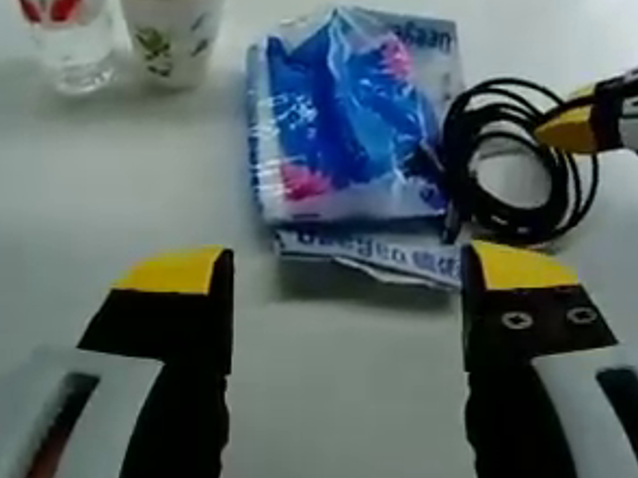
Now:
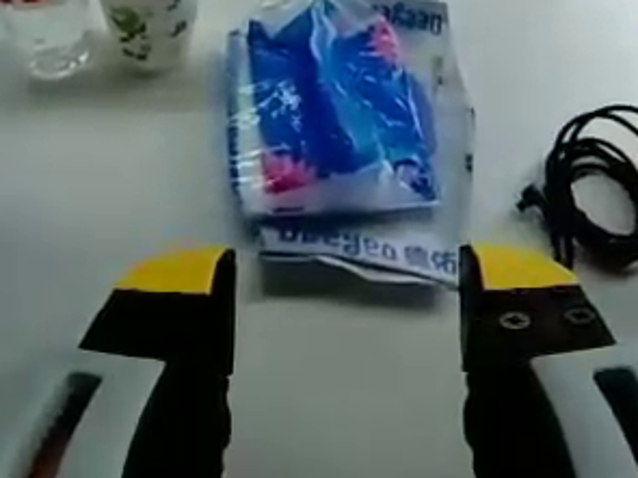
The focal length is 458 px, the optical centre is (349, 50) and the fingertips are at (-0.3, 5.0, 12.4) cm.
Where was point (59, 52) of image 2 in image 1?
[85, 69]
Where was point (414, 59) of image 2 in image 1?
[424, 76]
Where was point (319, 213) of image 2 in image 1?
[335, 219]
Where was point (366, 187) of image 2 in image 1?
[380, 195]
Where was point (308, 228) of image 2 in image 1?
[324, 232]
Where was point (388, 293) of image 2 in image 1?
[398, 294]
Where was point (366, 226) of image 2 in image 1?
[379, 231]
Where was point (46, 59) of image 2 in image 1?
[73, 75]
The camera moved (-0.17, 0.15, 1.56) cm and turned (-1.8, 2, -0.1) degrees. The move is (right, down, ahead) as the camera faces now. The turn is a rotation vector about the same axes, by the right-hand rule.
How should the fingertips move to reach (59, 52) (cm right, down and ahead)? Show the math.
In image 1: (85, 69)
Lens distortion: too large to triangulate
Depth ~ 23.2 cm
Right of the camera ~ -17.2 cm
Down from the camera ~ 0.2 cm
Offset = (right, down, depth) - fingertips = (-17.2, 0.2, 23.2) - (-0.3, 5.0, 12.4) = (-16.9, -4.8, 10.8) cm
Between the fingers? no
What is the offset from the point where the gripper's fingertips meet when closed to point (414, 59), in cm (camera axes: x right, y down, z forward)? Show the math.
In image 1: (424, 76)
Lens distortion: small
With the camera's turn undone = (424, 76) rotated by (1.8, -2, 0.1) degrees = (408, 62)
Parallax in x = 408 - 414 = -6 px, too small to triangulate
Depth ~ 31.3 cm
Right of the camera = (x - centre x) * depth / focal length = (414 - 349) * 31.3 / 458 = 4.4 cm
Down from the camera = (y - centre y) * depth / focal length = (59 - 50) * 31.3 / 458 = 0.6 cm
Offset = (right, down, depth) - fingertips = (4.4, 0.6, 31.3) - (-0.3, 5.0, 12.4) = (4.7, -4.4, 18.9) cm
Between the fingers? no
